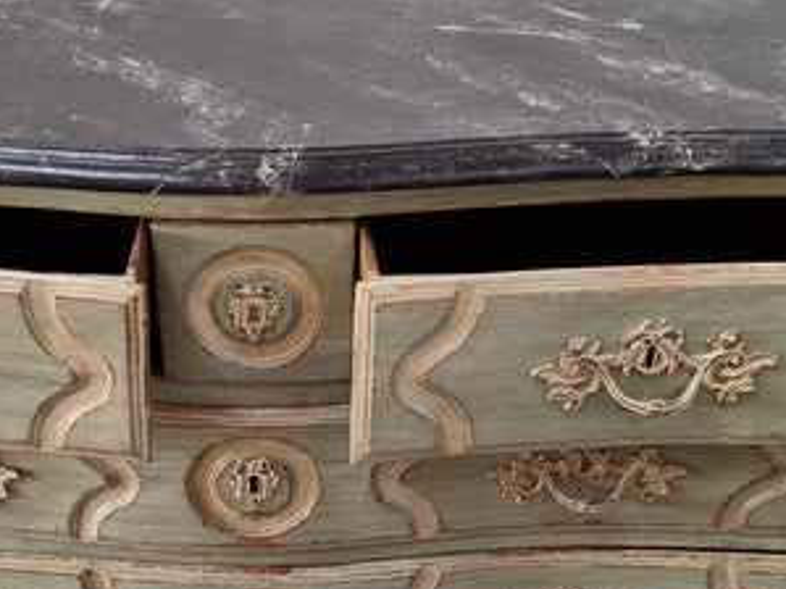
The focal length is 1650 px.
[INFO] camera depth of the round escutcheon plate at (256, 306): 4.7 ft
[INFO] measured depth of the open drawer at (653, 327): 4.4 ft
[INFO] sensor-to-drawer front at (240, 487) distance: 5.0 ft
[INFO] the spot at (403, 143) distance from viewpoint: 4.5 ft
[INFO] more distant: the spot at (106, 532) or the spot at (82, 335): the spot at (106, 532)
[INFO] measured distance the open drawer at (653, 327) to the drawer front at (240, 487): 1.4 ft
